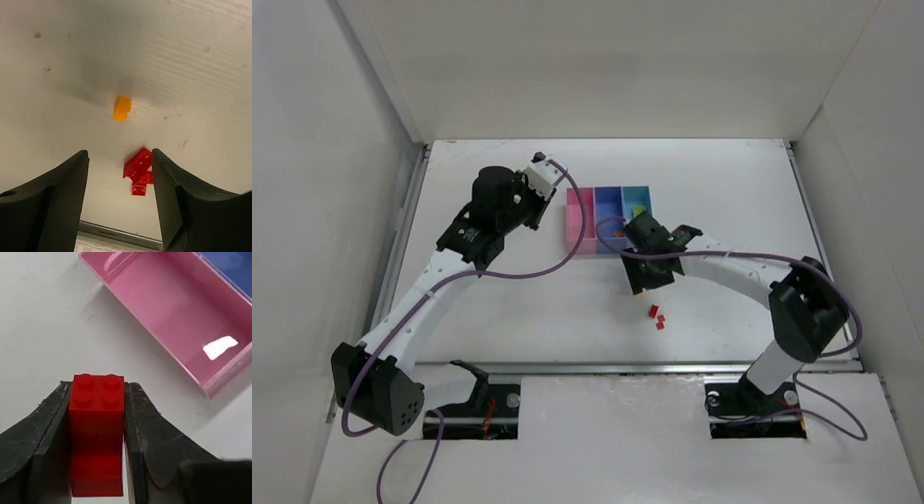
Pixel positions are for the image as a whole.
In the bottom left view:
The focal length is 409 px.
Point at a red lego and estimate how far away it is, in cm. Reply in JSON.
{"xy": [97, 441], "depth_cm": 12.3}
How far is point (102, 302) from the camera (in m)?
0.429
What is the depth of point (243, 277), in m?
0.391
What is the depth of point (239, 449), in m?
0.359
